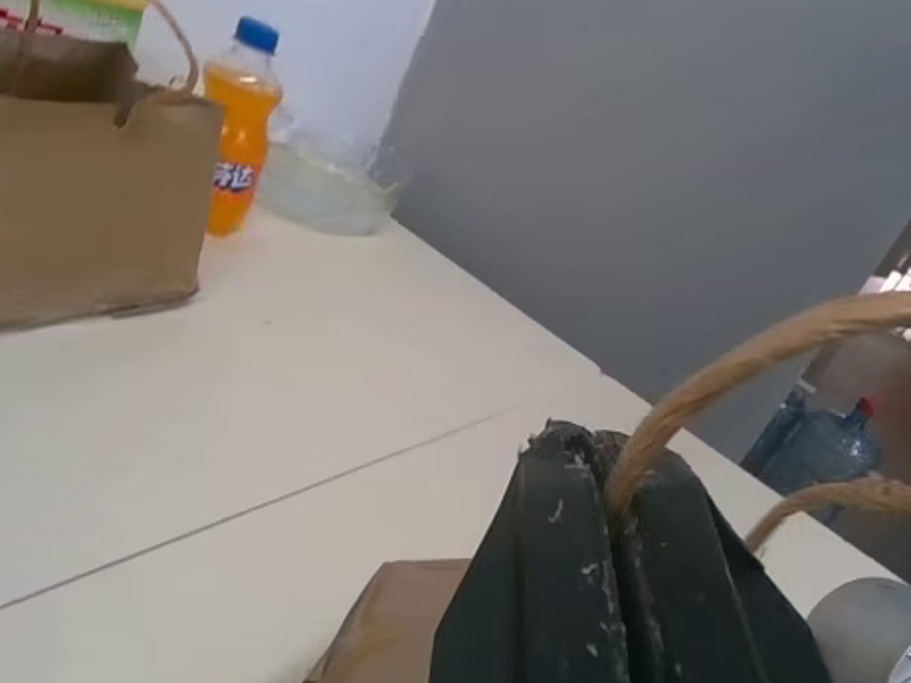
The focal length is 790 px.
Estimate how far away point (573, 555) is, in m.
0.068
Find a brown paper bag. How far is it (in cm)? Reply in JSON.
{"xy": [2, 175], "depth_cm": 34.8}
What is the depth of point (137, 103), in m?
0.383
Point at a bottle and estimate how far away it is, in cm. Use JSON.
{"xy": [240, 82], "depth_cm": 54.1}
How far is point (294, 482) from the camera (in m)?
0.397
